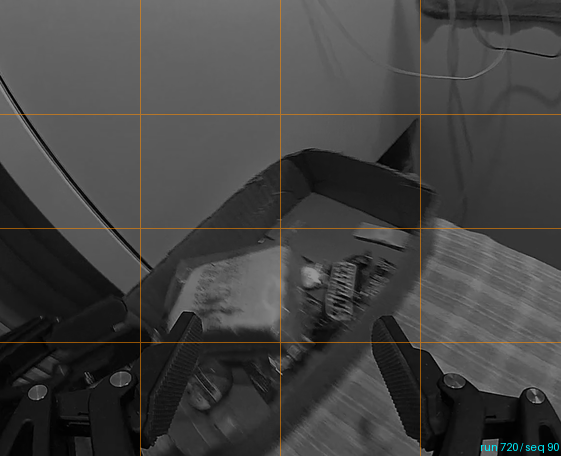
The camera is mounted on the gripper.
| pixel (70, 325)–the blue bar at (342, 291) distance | 18.3 cm |
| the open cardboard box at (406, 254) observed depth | 18.3 cm |
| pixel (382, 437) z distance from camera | 16.0 cm |
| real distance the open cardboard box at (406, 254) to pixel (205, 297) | 14.4 cm |
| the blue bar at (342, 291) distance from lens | 21.0 cm |
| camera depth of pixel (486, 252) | 22.4 cm |
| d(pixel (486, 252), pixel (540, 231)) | 52.9 cm |
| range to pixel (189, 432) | 16.7 cm |
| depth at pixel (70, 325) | 14.4 cm |
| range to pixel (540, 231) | 52.6 cm |
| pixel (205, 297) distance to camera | 21.6 cm |
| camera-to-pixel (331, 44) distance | 38.0 cm |
